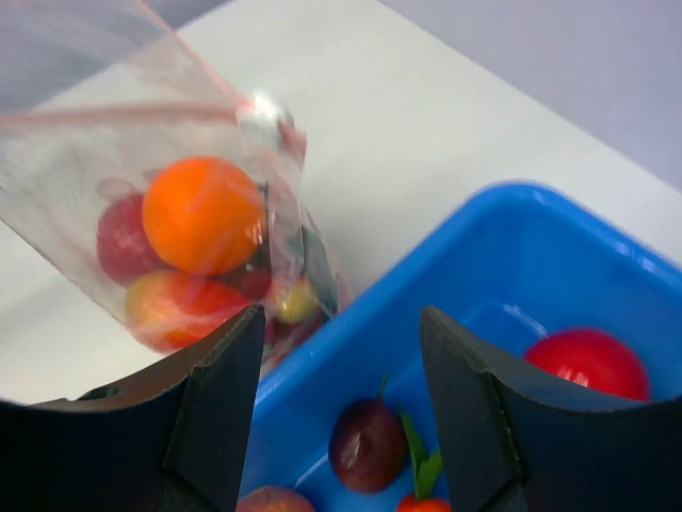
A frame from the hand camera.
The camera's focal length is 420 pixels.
[INFO] gripper lateral delta to the purple plum: right 18 millimeters
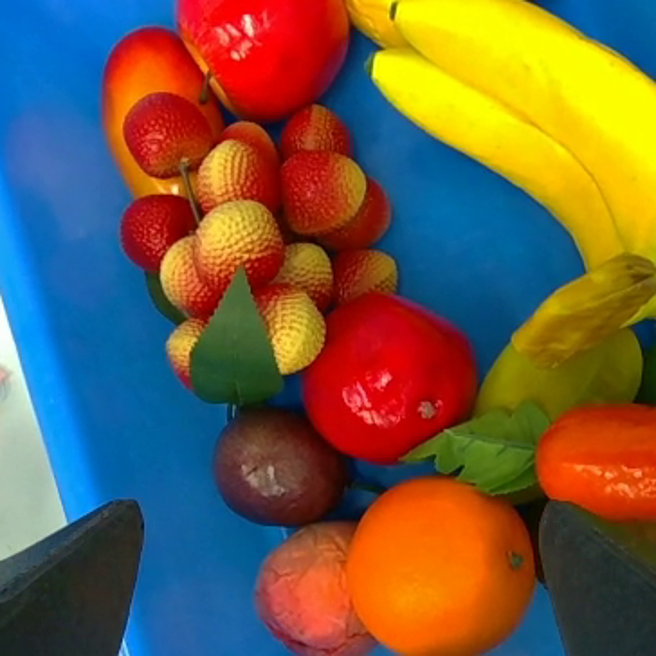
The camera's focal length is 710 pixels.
[INFO] gripper lateral delta to the banana at (555, 94): right 89 millimeters
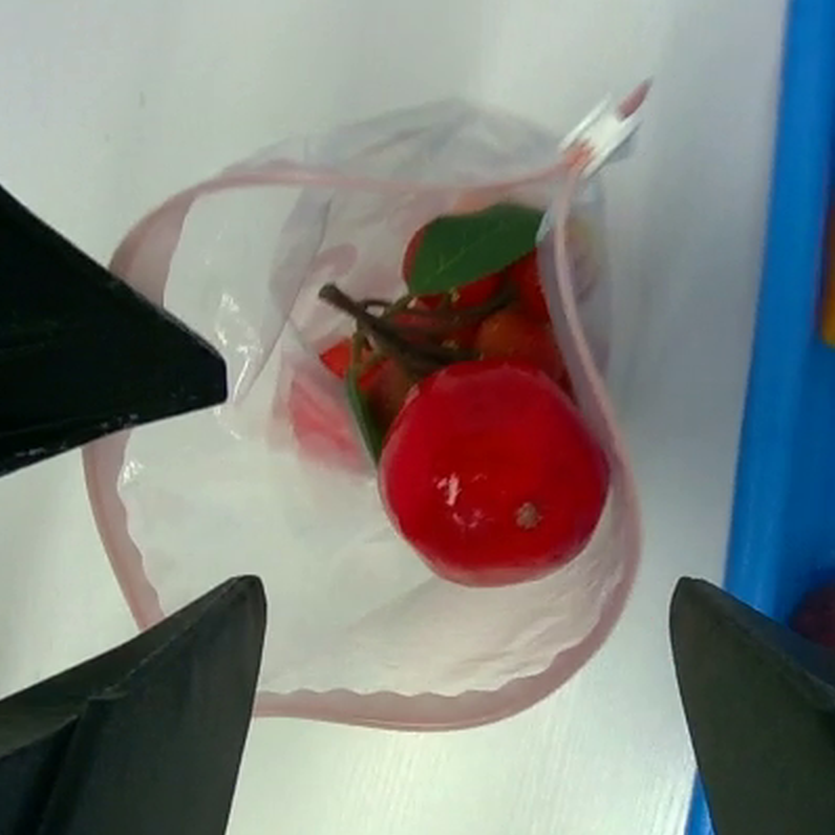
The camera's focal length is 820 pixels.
[INFO] gripper lateral delta to the red fruit: right 7 millimeters
